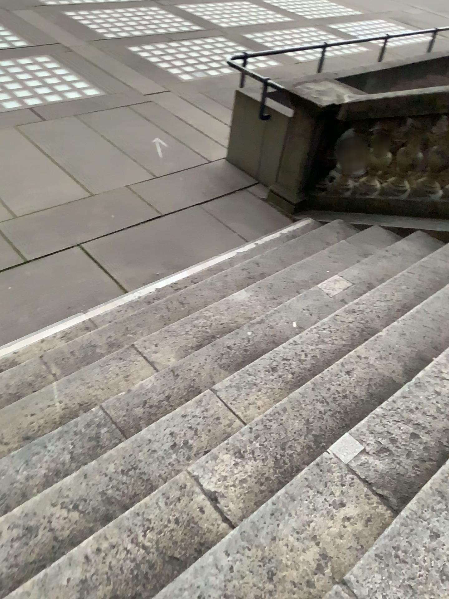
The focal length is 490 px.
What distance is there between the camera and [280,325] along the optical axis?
116 inches

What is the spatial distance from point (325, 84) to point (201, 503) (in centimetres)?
399

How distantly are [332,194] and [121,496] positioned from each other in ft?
12.1

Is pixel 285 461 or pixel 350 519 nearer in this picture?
pixel 350 519

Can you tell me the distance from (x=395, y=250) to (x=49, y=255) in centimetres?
273

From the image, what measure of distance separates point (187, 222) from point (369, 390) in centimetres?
283

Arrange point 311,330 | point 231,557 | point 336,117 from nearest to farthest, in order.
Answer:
point 231,557, point 311,330, point 336,117

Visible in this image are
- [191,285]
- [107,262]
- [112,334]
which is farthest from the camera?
[107,262]

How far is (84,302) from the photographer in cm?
364

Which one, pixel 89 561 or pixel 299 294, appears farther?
pixel 299 294

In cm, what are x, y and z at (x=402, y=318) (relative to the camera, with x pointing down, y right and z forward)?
(13, 94, 262)

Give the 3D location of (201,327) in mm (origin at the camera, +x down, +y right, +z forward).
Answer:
(211, -138, 3031)

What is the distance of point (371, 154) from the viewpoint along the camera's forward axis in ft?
14.3

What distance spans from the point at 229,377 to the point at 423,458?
98 cm

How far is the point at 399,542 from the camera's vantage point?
1.43 m

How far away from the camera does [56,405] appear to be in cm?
248

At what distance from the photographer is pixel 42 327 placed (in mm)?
3357

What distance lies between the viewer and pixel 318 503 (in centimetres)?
163

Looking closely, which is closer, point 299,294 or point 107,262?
point 299,294

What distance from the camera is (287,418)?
2074 millimetres

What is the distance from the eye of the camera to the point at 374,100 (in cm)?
406

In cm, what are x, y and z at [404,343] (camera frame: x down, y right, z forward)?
(26, 91, 249)

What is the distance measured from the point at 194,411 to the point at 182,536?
2.03 ft
